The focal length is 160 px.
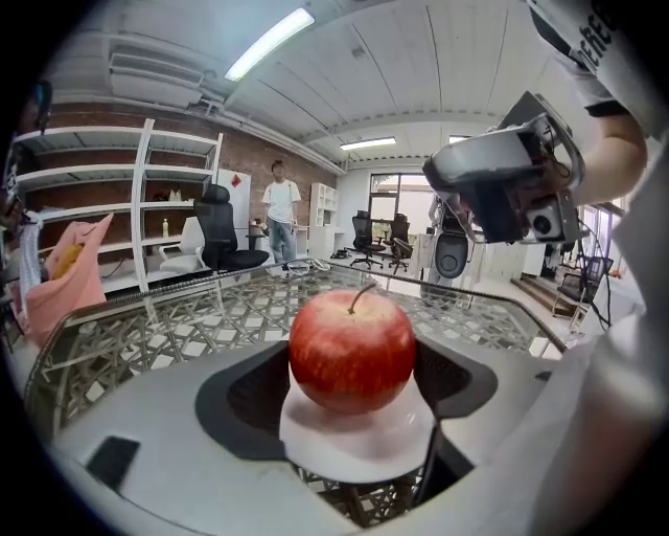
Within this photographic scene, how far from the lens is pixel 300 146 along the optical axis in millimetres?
2543

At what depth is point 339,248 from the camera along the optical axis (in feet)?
14.64

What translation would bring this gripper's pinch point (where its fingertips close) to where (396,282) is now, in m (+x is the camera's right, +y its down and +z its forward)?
(0.118, -0.015, 0.244)

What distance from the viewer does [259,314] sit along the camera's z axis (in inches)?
8.31

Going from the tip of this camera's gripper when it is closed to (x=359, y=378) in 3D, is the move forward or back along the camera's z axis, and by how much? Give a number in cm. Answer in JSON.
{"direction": "back", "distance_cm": 2.1}

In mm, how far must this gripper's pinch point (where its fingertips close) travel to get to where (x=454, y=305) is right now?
248

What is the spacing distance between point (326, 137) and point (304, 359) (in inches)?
137.64

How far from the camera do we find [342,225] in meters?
4.39

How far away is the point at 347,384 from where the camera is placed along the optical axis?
0.295ft

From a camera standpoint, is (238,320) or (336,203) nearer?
(238,320)

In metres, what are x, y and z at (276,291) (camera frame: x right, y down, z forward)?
(-0.124, 0.049, 0.282)

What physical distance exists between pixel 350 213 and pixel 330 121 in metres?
2.34

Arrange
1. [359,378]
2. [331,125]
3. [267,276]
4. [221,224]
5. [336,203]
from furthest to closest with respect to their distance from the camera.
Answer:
[336,203]
[331,125]
[221,224]
[267,276]
[359,378]

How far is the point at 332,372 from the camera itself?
90 millimetres

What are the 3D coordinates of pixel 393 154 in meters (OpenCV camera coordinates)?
(1.237, -2.700, 3.258)

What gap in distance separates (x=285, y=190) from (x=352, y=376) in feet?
7.08

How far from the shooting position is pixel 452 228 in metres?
1.21

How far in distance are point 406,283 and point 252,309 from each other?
1.033ft

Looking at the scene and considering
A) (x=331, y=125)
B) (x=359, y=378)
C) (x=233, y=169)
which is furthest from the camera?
(x=331, y=125)

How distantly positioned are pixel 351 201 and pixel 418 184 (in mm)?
1828

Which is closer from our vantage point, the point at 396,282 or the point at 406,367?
the point at 406,367

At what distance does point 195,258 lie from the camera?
1.16m

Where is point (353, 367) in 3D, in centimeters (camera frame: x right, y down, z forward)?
(0.7, 6.5, 8.9)

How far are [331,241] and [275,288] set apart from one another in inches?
131.05

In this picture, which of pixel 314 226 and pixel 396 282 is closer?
pixel 396 282

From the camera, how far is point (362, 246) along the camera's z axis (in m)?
2.77

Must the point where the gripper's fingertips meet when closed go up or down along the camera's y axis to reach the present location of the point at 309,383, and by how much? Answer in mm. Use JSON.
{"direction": "down", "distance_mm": 30}
